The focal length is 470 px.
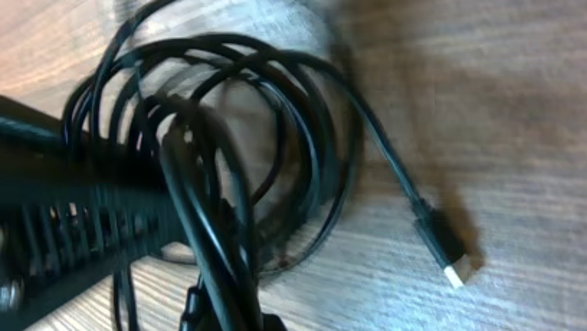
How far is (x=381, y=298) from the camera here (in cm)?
17.1

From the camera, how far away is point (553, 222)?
129mm

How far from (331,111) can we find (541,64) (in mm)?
66

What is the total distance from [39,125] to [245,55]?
0.271 feet

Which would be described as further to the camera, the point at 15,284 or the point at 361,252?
the point at 361,252

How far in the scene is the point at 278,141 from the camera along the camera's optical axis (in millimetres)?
181

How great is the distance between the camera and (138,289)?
301mm

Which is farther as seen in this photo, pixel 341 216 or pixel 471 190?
pixel 341 216

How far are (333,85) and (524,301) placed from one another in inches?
3.44

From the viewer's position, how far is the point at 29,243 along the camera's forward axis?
0.127 metres

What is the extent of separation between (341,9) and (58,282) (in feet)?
0.411

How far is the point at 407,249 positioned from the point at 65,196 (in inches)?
4.30

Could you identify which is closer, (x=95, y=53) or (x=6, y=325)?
(x=6, y=325)

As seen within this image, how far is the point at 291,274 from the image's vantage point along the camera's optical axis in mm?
198

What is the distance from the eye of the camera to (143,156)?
0.156m

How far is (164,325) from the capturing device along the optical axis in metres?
0.287

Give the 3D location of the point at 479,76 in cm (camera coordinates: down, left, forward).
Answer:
(-2.4, -5.0, 13.3)

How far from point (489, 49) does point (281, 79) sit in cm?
6.7

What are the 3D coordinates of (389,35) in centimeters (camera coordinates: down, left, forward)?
(-4.0, -2.9, 14.6)

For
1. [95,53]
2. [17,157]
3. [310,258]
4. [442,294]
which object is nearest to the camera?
[17,157]

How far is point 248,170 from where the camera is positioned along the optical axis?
201mm

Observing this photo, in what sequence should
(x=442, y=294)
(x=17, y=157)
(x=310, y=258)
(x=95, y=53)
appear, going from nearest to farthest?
(x=17, y=157) → (x=442, y=294) → (x=310, y=258) → (x=95, y=53)

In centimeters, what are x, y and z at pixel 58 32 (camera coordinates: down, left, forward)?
(-8.9, 15.7, 29.6)
